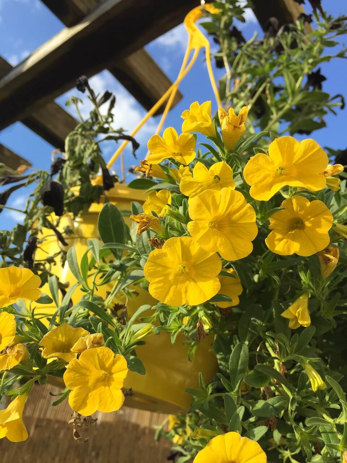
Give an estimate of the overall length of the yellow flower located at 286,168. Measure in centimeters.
4.0

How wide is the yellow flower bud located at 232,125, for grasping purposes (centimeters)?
1.3

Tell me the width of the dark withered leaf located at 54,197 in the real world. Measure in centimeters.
1.5

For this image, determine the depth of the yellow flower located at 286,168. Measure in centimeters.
24.2

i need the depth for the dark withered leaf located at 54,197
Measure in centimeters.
35.0

